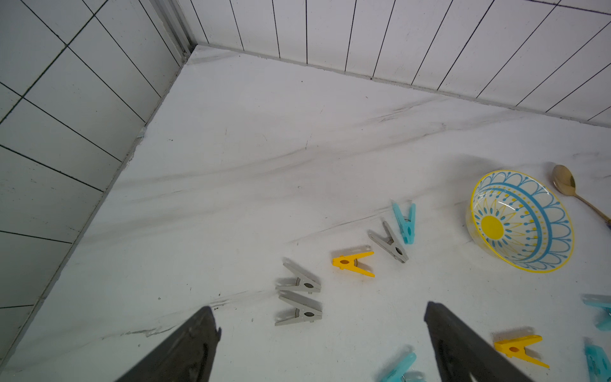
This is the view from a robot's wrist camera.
How far must the jaws travel forward to reach the level of the yellow plastic clothespin located at (510, 346)? [cm]
=> 8.5 cm
Quick sanity check: is the teal-blue plastic clothespin located at (406, 223) closer than 58 cm to the end effector tips? Yes or no?
=> Yes
Is the bowl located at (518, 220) on the left or right of the gripper as seen in the photo?
=> Right
